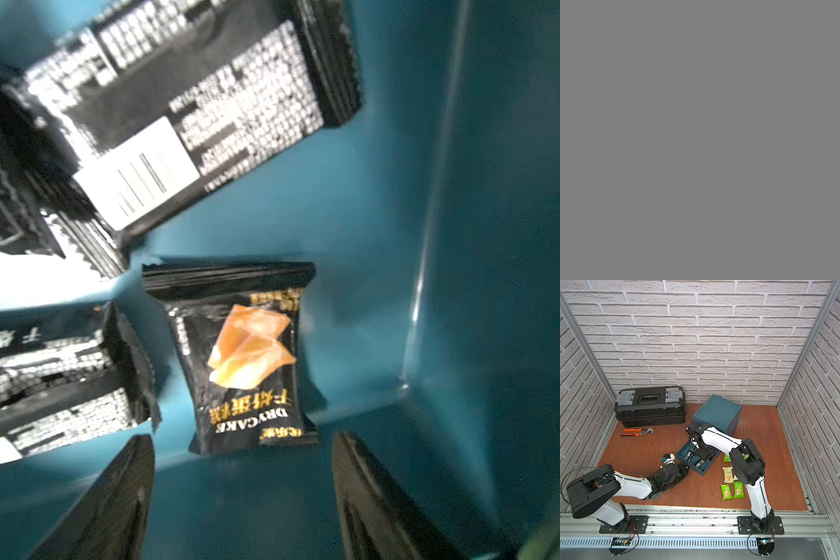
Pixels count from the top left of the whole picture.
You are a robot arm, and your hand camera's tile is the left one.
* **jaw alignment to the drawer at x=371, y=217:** 0.043 meters right, 0.055 meters up
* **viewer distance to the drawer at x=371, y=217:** 0.113 meters
